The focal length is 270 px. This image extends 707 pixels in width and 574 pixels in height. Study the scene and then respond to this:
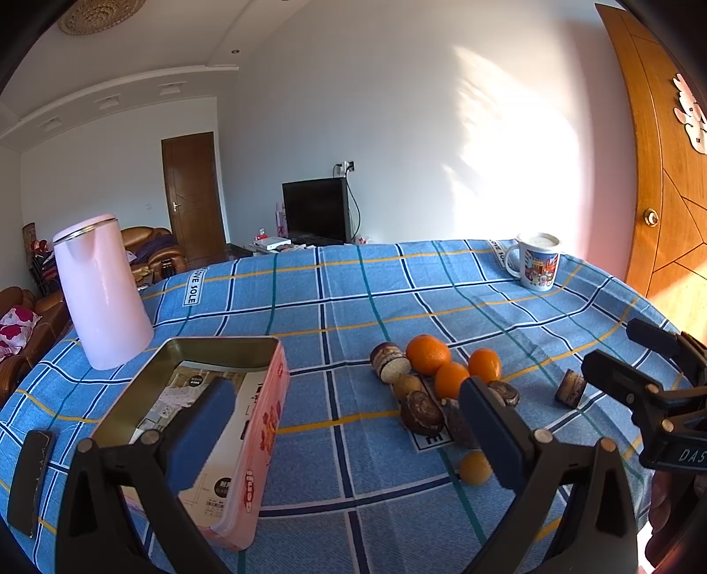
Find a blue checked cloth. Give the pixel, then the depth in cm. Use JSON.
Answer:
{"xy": [345, 304], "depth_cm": 42.0}

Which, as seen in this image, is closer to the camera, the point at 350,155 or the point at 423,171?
the point at 423,171

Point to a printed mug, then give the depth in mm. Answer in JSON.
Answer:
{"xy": [536, 261], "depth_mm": 399}

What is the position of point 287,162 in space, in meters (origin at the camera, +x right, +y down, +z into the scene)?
(-0.533, -1.283, 2.209)

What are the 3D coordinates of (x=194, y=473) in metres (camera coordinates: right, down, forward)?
(-0.048, 0.054, 0.062)

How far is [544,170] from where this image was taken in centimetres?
80.7

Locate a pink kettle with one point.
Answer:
[102,291]

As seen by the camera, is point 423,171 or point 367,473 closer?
point 367,473

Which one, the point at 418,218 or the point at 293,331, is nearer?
the point at 293,331

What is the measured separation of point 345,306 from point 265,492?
0.975 ft

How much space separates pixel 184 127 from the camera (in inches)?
116.80

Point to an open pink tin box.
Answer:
(237, 418)

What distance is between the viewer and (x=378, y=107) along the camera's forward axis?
4.286ft

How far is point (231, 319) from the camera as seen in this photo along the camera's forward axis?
0.39m

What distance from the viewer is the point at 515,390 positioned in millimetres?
203

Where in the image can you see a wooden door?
(663, 186)

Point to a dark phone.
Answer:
(31,476)

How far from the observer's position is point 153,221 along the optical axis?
3147 millimetres

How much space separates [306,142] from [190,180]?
8.616ft

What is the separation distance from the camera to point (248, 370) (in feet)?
0.93

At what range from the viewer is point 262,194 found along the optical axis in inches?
109.49

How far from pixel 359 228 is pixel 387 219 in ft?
0.86

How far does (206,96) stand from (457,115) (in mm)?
4144
